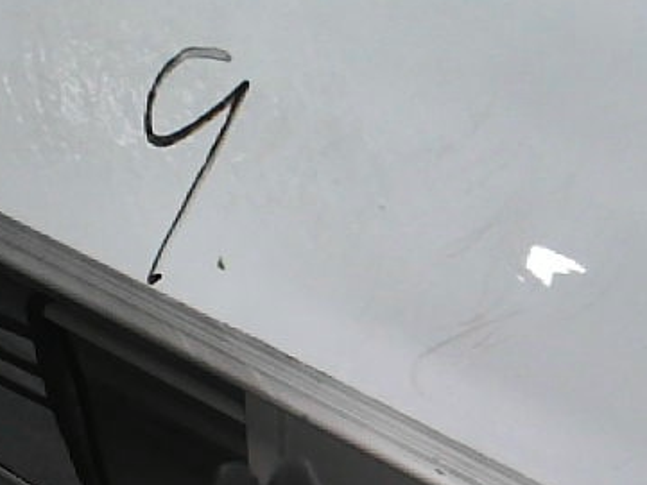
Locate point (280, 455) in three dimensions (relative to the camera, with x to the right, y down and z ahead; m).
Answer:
(-0.023, 0.114, 0.464)

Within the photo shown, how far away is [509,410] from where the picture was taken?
1.026ft

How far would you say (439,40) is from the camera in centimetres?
31.6

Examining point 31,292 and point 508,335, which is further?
point 31,292

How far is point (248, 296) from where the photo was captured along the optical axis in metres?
0.35

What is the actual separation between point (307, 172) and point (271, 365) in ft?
0.25

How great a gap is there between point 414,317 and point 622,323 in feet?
0.23

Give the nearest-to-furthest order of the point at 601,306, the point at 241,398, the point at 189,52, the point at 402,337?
1. the point at 601,306
2. the point at 402,337
3. the point at 189,52
4. the point at 241,398

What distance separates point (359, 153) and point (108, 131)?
111mm

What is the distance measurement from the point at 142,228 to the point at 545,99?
0.17m

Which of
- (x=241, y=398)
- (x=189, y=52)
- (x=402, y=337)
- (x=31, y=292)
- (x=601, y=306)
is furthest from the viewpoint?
(x=31, y=292)

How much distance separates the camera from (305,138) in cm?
33.5

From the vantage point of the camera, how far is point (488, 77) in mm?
311

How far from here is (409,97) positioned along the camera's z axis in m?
0.32

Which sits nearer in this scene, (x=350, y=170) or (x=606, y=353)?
(x=606, y=353)

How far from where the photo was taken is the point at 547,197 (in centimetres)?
30.6

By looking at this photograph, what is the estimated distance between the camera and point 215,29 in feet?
1.14

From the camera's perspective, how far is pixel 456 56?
12.38 inches

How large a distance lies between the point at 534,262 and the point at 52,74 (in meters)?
0.21

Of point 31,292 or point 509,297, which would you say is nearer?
point 509,297

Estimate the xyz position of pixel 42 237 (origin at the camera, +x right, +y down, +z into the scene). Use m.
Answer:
(-0.124, -0.002, 0.380)

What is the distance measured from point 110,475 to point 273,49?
17.26 inches

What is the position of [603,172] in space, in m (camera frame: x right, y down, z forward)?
(0.092, -0.023, 0.300)
